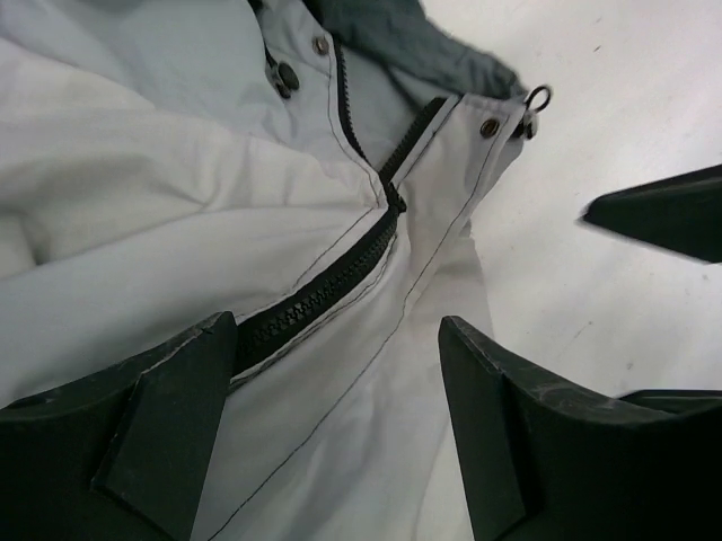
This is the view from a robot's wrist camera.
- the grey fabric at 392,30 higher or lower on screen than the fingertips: higher
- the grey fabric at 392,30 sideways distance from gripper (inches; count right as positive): 1.1
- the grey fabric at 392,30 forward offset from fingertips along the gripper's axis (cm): 19.2
